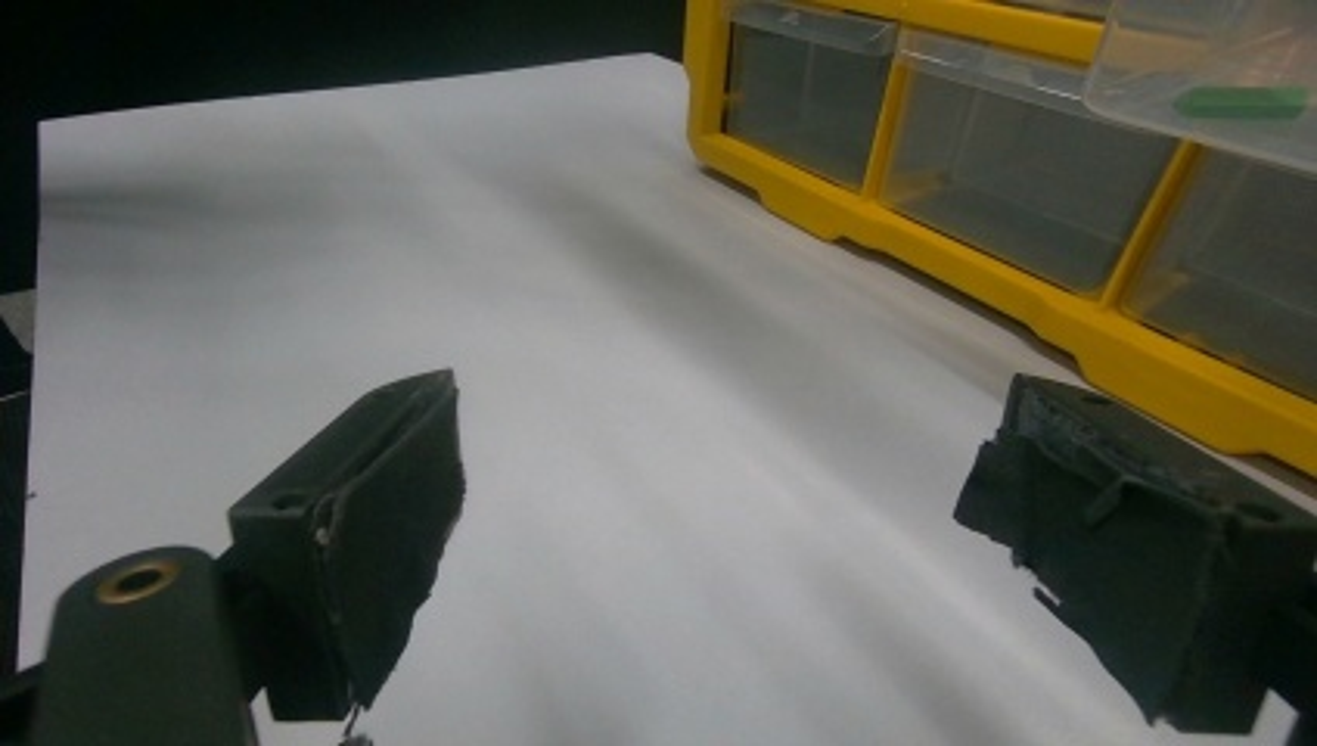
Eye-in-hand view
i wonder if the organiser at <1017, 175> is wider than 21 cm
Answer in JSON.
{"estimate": false}

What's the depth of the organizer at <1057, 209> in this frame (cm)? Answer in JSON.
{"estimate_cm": 27.0}

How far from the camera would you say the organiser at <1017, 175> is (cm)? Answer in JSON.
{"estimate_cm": 27.8}

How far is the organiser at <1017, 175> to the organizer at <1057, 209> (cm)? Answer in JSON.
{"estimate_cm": 2.2}

